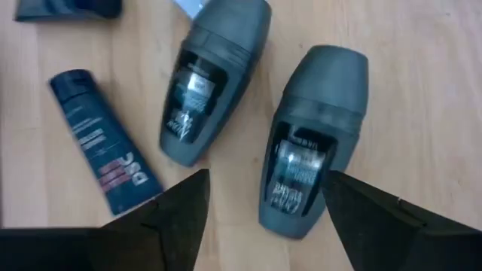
Would a stick that only spans the distance from the camera to the dark tube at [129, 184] be long enough to touch the black oval roll-on deodorant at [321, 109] from the camera?
yes
Moving rightward in the image from the dark tube, is the gripper heading away from or toward the black oval roll-on deodorant?
toward
Pushing the black oval roll-on deodorant over toward the dark tube: left or right, camera view?
left
